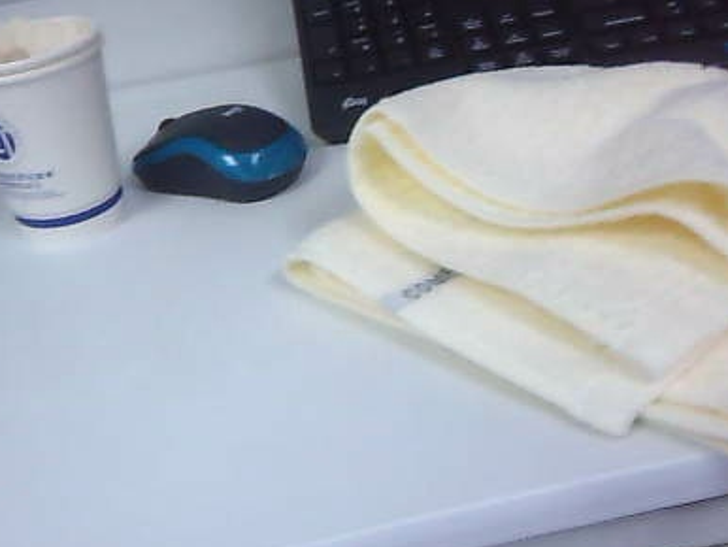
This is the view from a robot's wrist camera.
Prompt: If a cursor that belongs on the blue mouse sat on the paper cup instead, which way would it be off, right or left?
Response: Left

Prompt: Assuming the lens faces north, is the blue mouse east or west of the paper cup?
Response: East

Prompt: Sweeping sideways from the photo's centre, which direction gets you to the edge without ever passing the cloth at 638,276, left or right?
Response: Left

